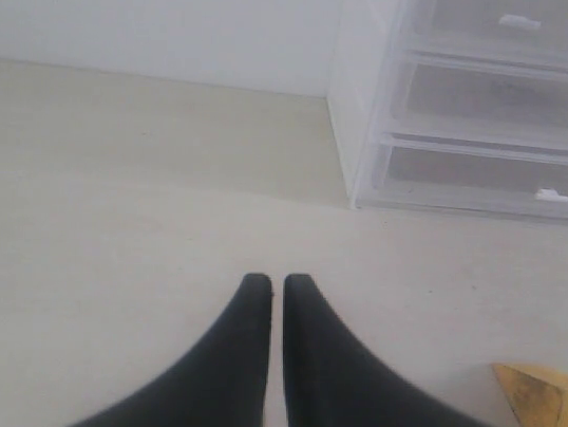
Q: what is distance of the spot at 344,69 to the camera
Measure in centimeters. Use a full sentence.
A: Measured from the camera, the spot at 344,69 is 56.3 centimeters away.
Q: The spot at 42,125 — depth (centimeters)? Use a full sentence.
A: The spot at 42,125 has a depth from the camera of 53.5 centimeters.
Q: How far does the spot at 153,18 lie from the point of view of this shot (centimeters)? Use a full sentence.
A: Relative to the camera, the spot at 153,18 sits at a depth of 61.6 centimeters.
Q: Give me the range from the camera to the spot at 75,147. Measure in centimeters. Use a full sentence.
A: Measured from the camera, the spot at 75,147 is 50.9 centimeters away.
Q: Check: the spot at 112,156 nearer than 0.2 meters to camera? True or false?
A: False
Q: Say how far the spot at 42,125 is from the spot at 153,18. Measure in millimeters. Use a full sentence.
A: The direct distance between the spot at 42,125 and the spot at 153,18 works out to 188 millimeters.
